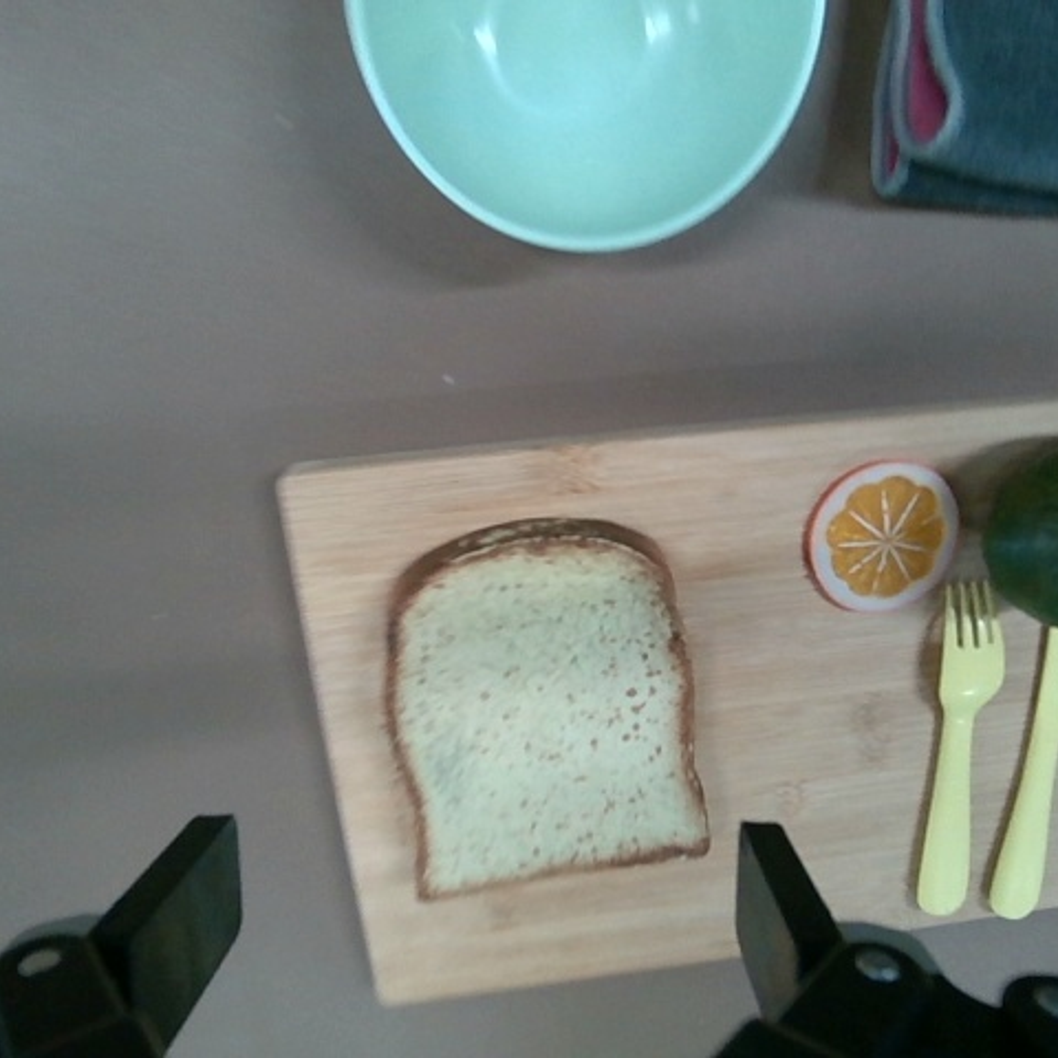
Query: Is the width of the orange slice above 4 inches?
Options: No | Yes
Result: No
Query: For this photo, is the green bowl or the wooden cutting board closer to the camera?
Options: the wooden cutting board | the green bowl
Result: the green bowl
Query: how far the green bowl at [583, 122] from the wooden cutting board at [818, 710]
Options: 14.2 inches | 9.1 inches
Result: 9.1 inches
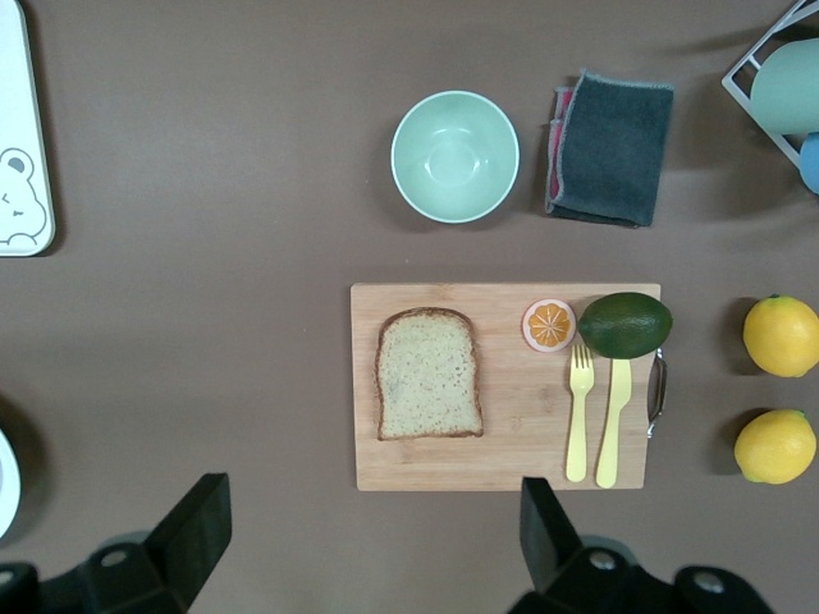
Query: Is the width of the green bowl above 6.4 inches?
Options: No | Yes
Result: No
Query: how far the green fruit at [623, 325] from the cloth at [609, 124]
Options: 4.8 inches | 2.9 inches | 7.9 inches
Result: 7.9 inches
